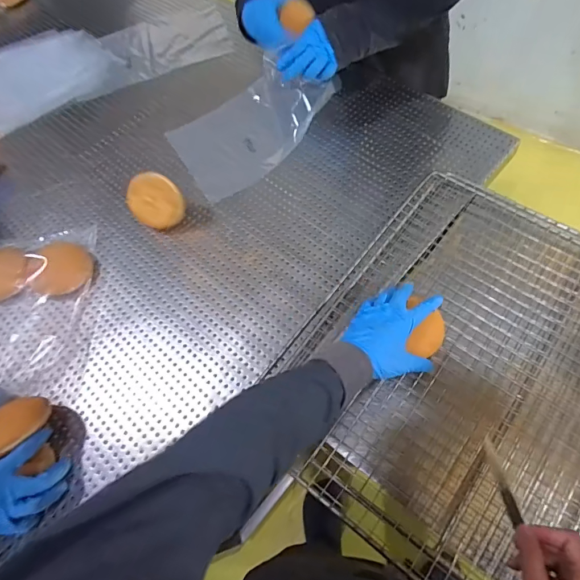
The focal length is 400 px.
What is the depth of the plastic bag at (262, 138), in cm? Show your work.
Opposite edges: (197, 187), (335, 80)
Real size: about 35.9 cm
Size in the image = sqrt((335 - 197)^2 + (187 - 80)^2) = 175 px
Distance from the camera = focal length * real size / size in the image = 400 * 35.9 / 175 = 82.1 cm
